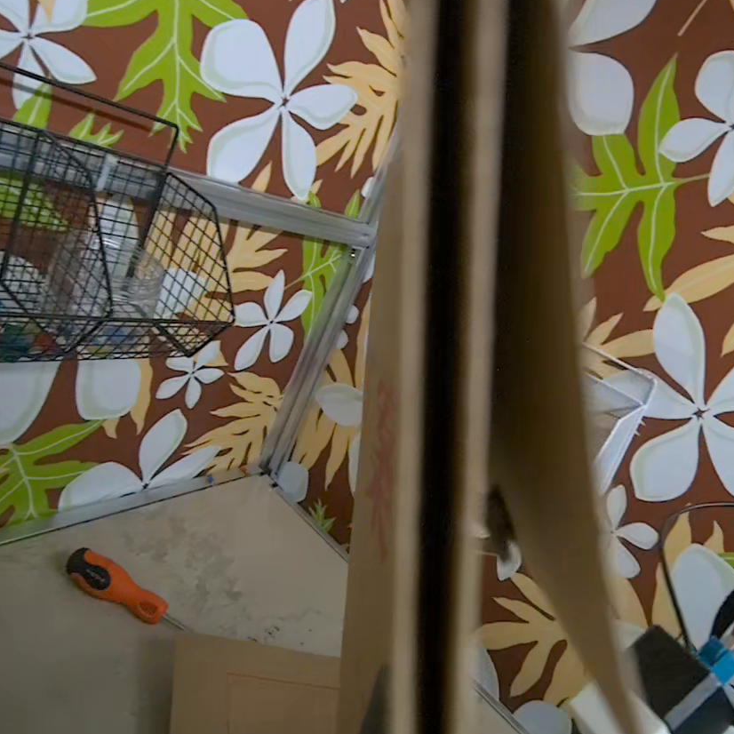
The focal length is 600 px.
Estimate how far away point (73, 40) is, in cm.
47.2
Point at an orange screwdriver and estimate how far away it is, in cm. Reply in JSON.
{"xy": [102, 579], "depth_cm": 60.6}
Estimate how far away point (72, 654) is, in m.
0.554
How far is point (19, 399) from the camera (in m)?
0.601
